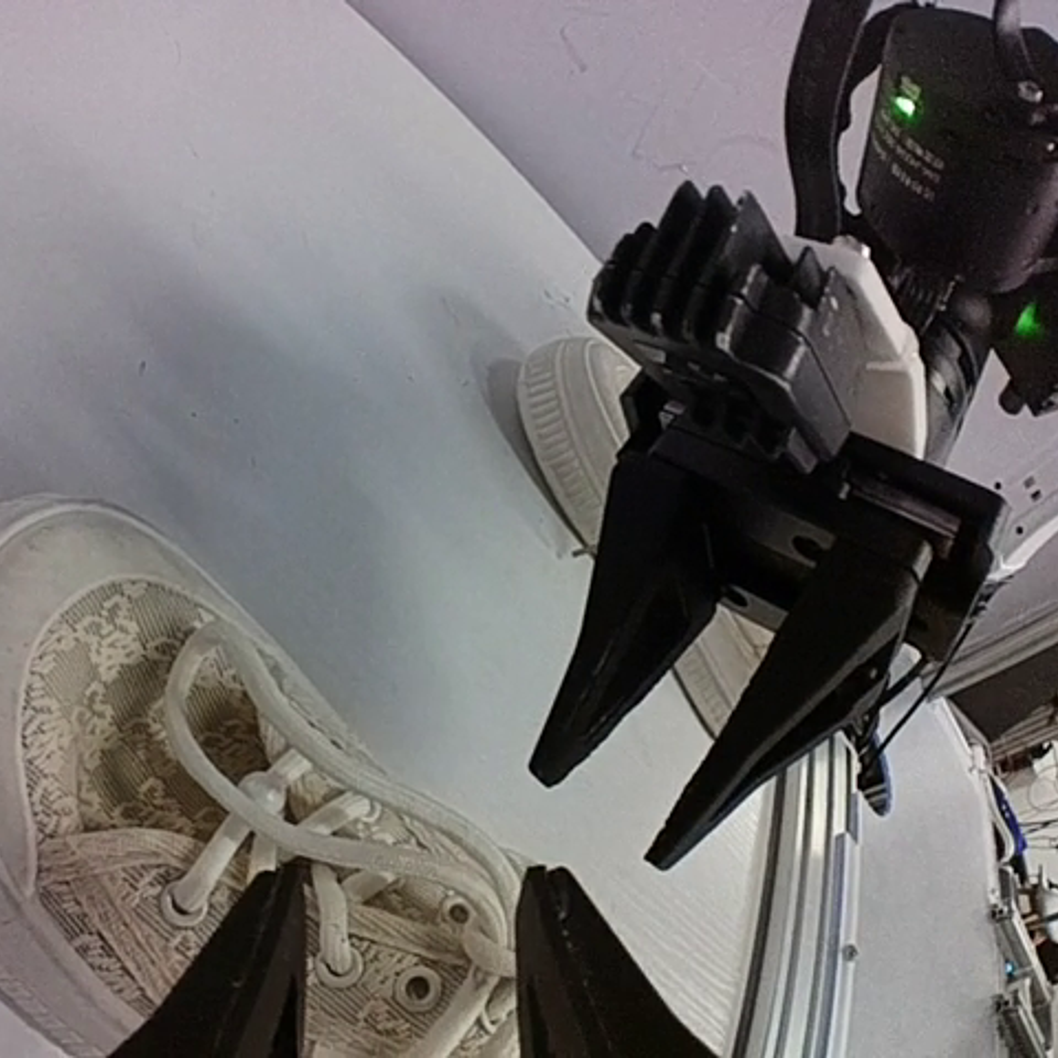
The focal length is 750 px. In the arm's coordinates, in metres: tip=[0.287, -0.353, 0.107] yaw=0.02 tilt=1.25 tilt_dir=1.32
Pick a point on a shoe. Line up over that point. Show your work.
Shoe: pixel (104, 748)
Where the gripper would land: (156, 943)
Offset right in the image ≈ -0.030 m
Offset up in the image ≈ 0.032 m
Image right, in the arm's axes = (cos(yaw), sin(yaw)) = (cos(0.02), sin(0.02)) = (1.000, 0.020)
Image up, in the arm's axes = (-sin(yaw), cos(yaw)) = (-0.020, 1.000)
Move = offset right * image right + offset up * image up = -0.030 * (1.000, 0.020) + 0.032 * (-0.020, 1.000) = (-0.031, 0.031) m
New position = tip + move = (0.287, -0.353) + (-0.031, 0.031) = (0.256, -0.322) m
Distance to move = sqrt((-0.031)^2 + 0.031^2) = 0.044 m
Lined up to begin with (within 0.02 m)? 0.044 >= 0.02, so no
